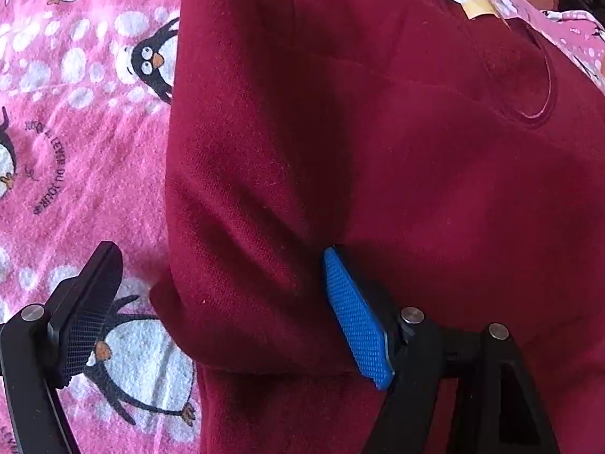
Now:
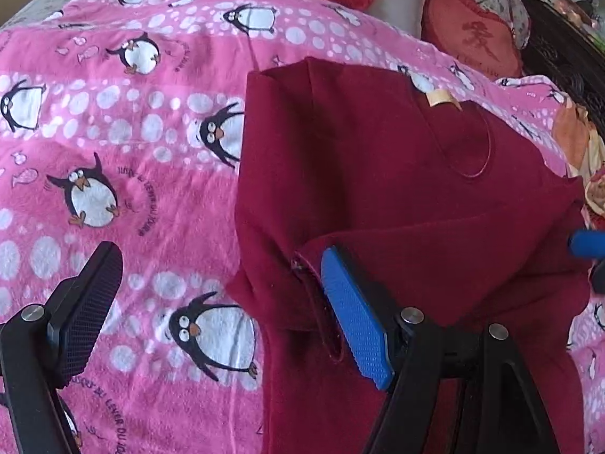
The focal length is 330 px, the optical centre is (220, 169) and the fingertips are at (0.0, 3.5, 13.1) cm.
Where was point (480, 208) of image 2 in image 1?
[545, 164]
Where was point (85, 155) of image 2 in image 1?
out of view
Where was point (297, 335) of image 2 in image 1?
[253, 378]
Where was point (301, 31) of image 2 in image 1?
out of view
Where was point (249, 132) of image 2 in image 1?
[183, 50]
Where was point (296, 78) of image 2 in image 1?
out of view
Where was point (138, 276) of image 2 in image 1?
[31, 271]
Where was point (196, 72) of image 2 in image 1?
out of view
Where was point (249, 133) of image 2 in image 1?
[184, 51]
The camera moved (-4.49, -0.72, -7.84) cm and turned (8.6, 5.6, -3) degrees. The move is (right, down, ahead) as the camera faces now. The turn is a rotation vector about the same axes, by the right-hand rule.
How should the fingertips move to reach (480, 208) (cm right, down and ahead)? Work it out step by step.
Match in image 1: (545, 164)
Lens distortion: too large to triangulate
Estimated depth ≈ 22.0 cm
Right of the camera ≈ 22.6 cm
Down from the camera ≈ 3.5 cm
From the fingertips = (right, down, depth) - fingertips = (22.6, 3.5, 22.0) - (0.0, 3.5, 13.1) = (22.6, 0.0, 8.9) cm
Would the fingertips close on that exact spot? no
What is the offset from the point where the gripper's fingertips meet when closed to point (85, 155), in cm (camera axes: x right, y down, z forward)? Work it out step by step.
Match in image 1: out of view, so can't triangulate
Estimated depth ≈ 22.1 cm
Right of the camera ≈ -9.7 cm
Down from the camera ≈ -1.0 cm
From the fingertips = (right, down, depth) - fingertips = (-9.7, -1.0, 22.1) - (0.0, 3.5, 13.1) = (-9.7, -4.5, 9.0) cm
Would the fingertips close on that exact spot? no
